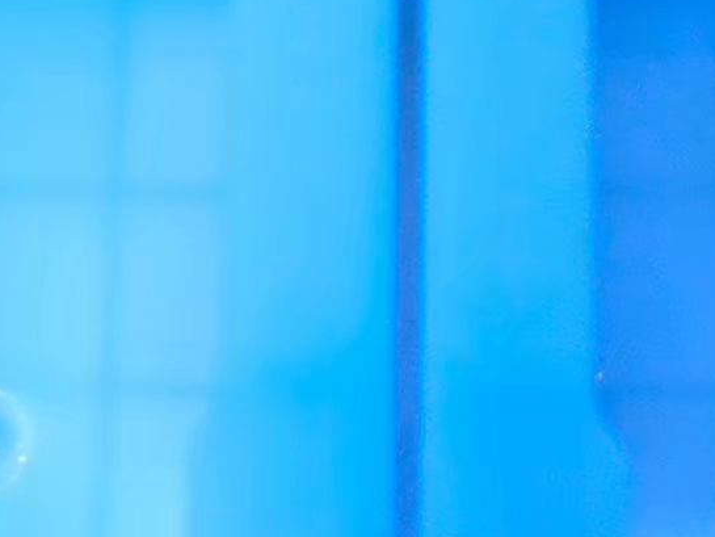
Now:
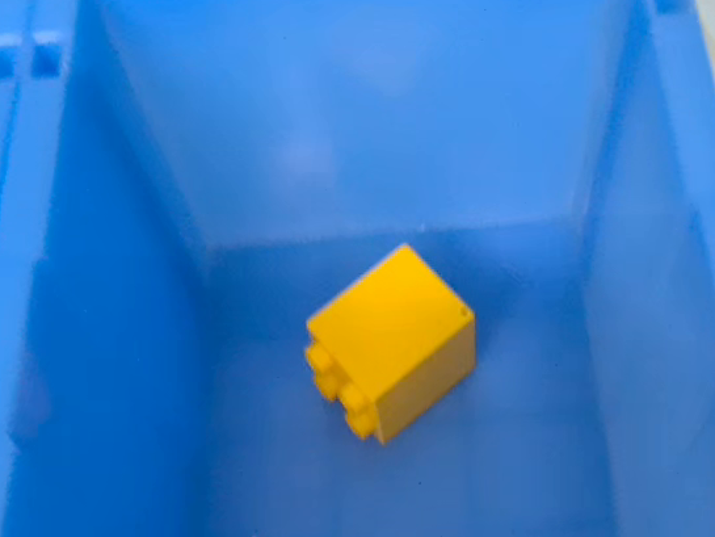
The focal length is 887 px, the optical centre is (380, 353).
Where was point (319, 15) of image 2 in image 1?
out of view
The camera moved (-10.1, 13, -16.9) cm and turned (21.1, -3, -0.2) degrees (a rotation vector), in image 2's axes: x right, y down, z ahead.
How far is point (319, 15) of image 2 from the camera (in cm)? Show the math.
In image 1: out of view, so can't triangulate
Estimated depth ≈ 23.3 cm
